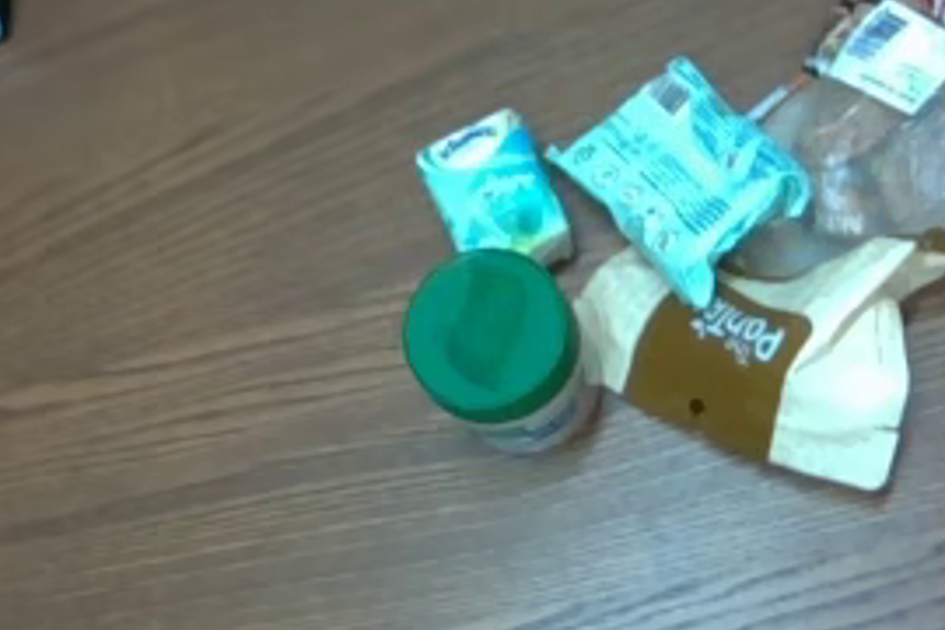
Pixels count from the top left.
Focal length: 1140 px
The width of the green lid is 0.062 m.
